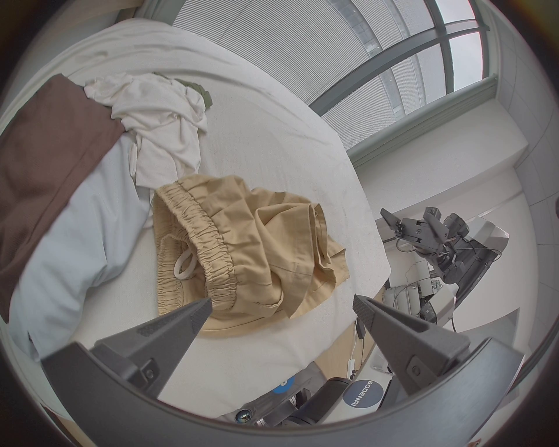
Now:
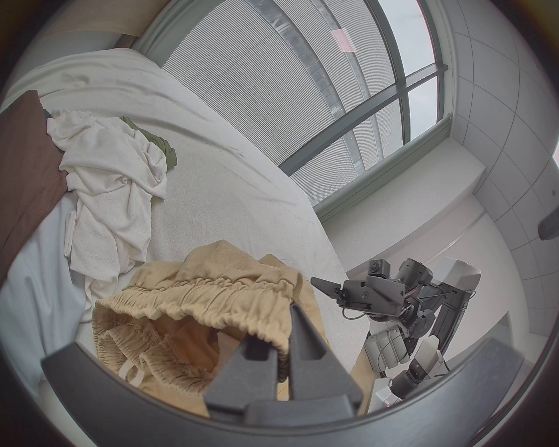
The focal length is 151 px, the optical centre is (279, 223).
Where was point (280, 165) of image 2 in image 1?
[311, 104]
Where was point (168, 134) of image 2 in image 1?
[198, 80]
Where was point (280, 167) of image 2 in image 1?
[311, 106]
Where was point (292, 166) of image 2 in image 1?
[325, 105]
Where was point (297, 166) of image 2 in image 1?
[330, 105]
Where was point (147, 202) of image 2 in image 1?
[195, 133]
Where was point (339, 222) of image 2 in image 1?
[372, 168]
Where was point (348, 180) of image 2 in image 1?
[385, 123]
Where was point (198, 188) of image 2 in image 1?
[234, 123]
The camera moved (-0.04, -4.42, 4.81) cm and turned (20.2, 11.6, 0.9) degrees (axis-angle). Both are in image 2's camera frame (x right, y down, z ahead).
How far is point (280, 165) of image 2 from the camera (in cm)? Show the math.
Match in image 1: (311, 104)
Lens distortion: too large to triangulate
Estimated depth ≈ 149.7 cm
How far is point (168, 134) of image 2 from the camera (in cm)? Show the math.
Match in image 1: (198, 80)
Lens distortion: too large to triangulate
Estimated depth ≈ 31.4 cm
